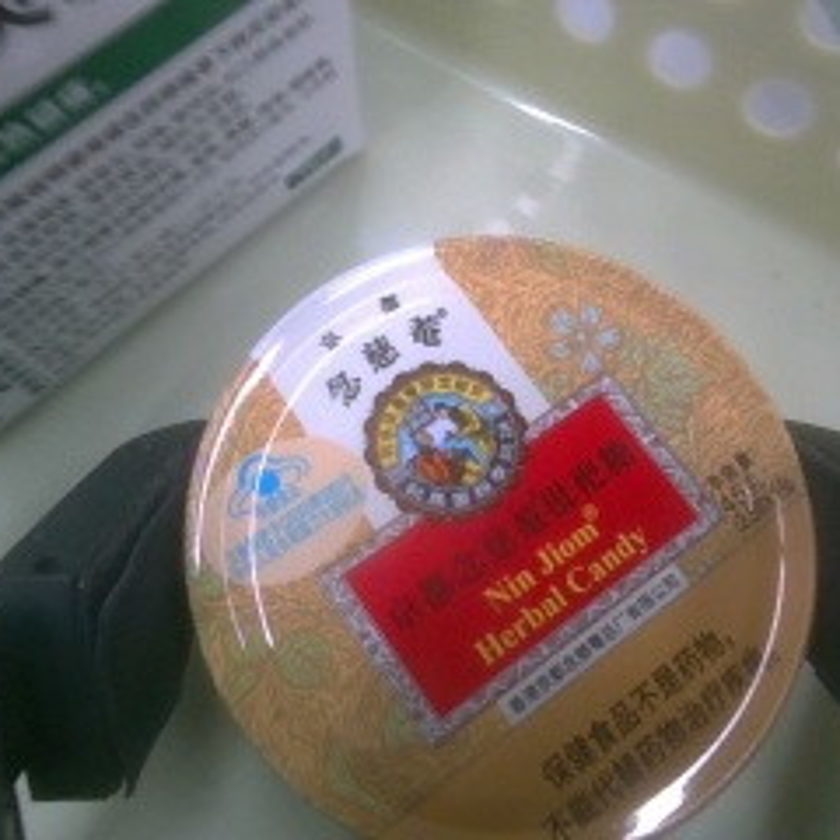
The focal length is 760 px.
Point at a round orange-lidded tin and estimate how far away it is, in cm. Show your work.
Position in the image: (502, 575)
Edges: (190, 539), (810, 539)
Size in the image = 810 - 190 = 620 px
True size ≈ 5.9 cm
Depth = focal length × true size / size in the image = 760 × 5.9 / 620 = 7.2 cm
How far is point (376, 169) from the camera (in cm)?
12.3
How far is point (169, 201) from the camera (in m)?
0.097
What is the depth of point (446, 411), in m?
0.075
